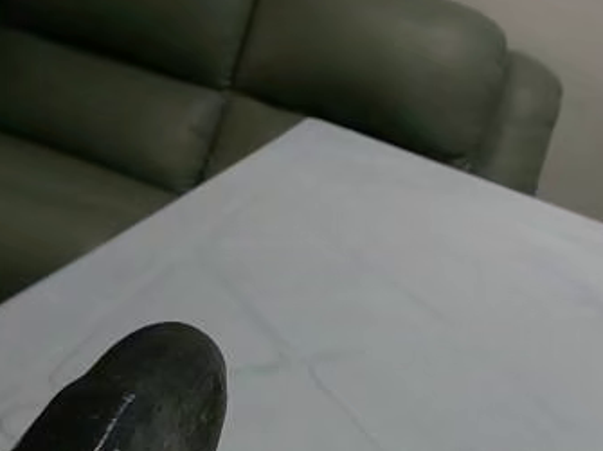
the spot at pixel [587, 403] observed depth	331 millimetres
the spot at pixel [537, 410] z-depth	307 millimetres
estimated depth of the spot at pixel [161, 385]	82 millimetres
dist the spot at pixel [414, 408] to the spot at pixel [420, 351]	59 millimetres
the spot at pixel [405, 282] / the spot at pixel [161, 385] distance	347 millimetres
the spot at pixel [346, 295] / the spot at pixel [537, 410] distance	113 millimetres
